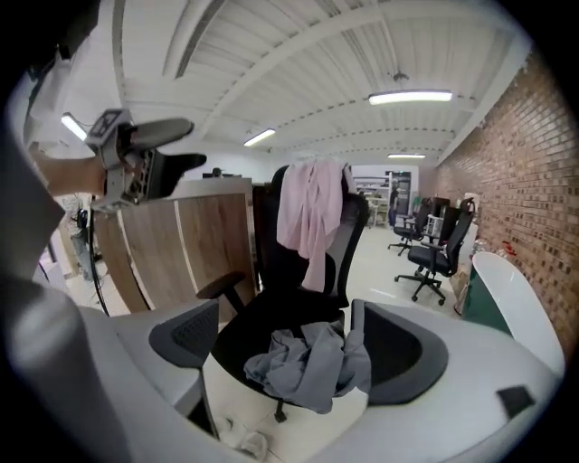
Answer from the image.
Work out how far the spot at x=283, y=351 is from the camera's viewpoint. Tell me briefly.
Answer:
The camera is separated from the spot at x=283, y=351 by 0.39 meters.
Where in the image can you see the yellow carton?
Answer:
I can't spot any yellow carton.
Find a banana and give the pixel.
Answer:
I can't tell, because I don't see any banana.
